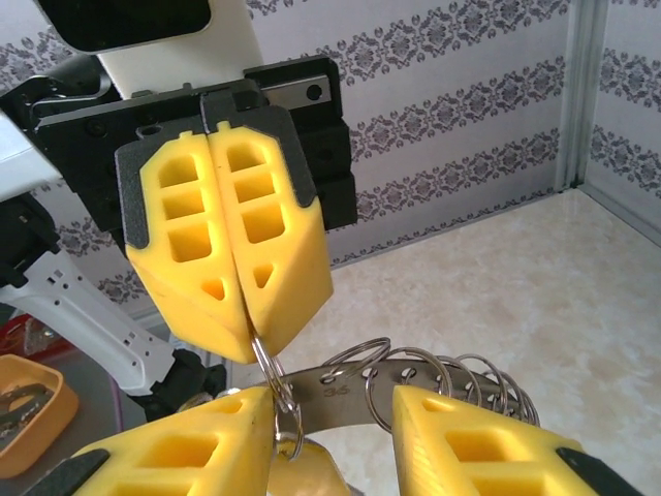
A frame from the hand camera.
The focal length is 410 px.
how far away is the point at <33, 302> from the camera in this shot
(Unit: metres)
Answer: 0.396 metres
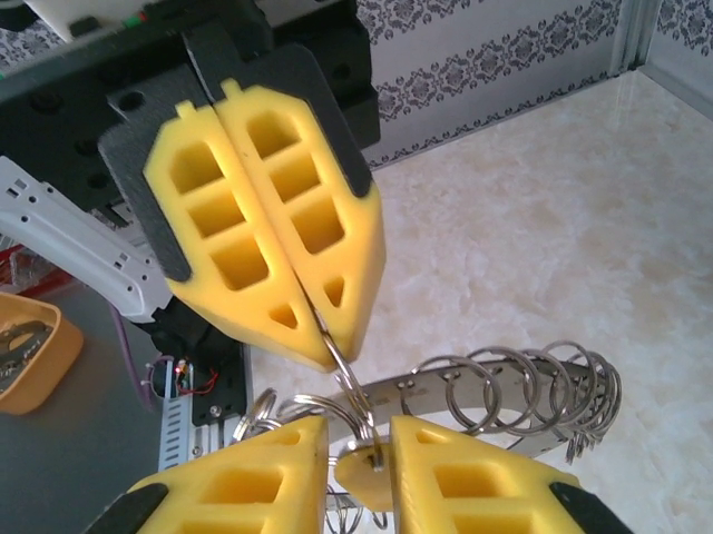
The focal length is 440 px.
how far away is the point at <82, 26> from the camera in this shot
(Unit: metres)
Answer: 0.110 metres
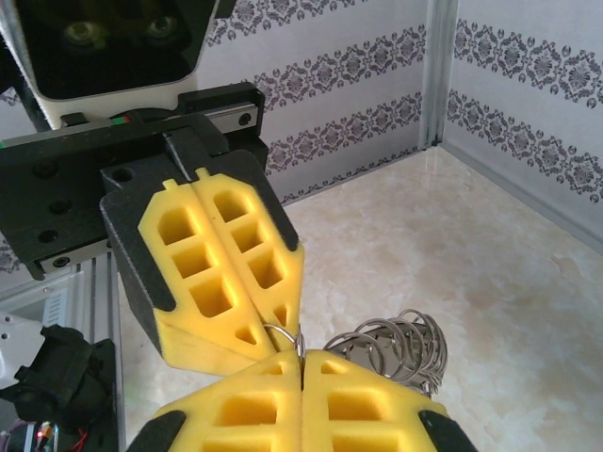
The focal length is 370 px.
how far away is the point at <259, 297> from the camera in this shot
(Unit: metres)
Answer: 0.111 metres
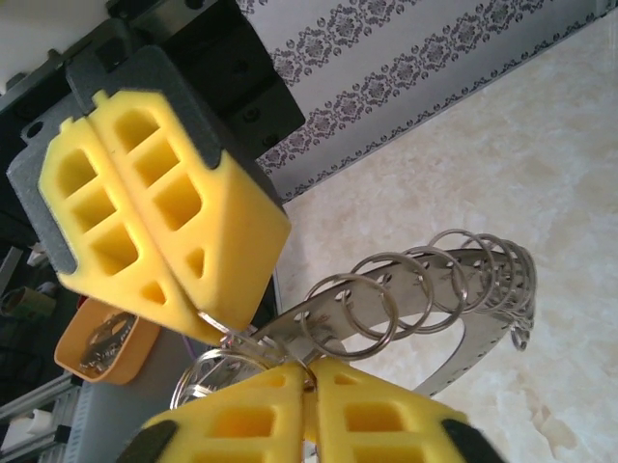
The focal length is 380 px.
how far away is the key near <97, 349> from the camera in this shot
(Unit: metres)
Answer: 0.816 metres
